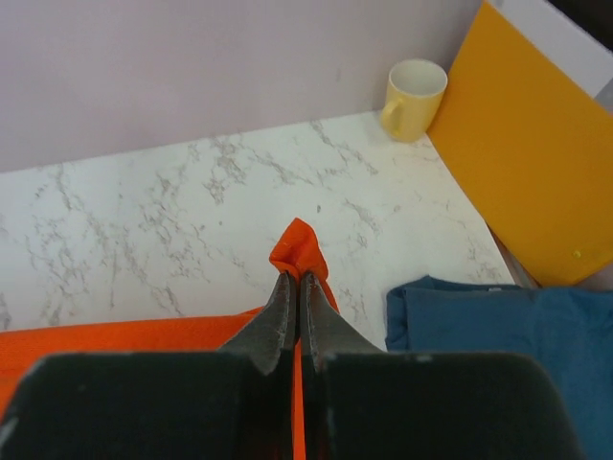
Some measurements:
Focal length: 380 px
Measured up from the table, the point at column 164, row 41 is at 6.8 inches.
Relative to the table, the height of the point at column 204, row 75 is 4.5 inches.
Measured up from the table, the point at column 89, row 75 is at 5.6 inches.
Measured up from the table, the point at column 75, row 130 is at 2.3 inches.
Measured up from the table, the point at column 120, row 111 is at 3.1 inches.
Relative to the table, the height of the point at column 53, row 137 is 2.1 inches.
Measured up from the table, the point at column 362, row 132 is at 0.0 inches.
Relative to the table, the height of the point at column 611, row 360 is 0.8 inches.
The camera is 17.8 inches above the table.
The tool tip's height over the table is 12.3 inches.
